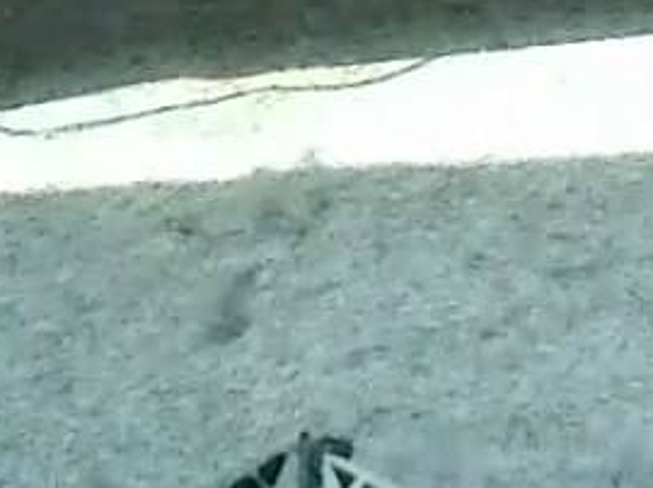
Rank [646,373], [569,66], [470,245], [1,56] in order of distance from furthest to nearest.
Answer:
1. [1,56]
2. [569,66]
3. [470,245]
4. [646,373]

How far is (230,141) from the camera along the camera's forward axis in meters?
0.35

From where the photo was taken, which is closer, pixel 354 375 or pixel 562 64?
pixel 354 375

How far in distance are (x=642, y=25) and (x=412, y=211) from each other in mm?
113

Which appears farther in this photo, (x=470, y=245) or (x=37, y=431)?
(x=470, y=245)

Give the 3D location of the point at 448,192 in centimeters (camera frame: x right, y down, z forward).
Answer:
(3.5, -1.5, 31.3)

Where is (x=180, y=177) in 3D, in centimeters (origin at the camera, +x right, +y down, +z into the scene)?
(-4.5, -2.1, 34.2)

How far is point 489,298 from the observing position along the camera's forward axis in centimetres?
27.7

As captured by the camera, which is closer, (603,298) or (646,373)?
(646,373)

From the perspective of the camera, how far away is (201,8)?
1.375ft

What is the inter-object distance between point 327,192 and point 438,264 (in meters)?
0.05

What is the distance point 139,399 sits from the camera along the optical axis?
0.28 meters

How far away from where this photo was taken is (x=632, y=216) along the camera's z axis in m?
0.29

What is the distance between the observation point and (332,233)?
0.31 meters

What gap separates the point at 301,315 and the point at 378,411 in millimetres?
40

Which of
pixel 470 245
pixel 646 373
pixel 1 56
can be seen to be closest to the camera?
pixel 646 373

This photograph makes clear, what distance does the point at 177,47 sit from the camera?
1.315 ft

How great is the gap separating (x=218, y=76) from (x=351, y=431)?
0.553 feet

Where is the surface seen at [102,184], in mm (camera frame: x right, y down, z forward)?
(-70, -18, 346)

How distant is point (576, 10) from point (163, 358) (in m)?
0.19

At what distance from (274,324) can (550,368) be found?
7.3cm

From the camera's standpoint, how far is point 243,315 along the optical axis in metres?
0.29

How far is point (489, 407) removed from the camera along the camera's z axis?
252 millimetres
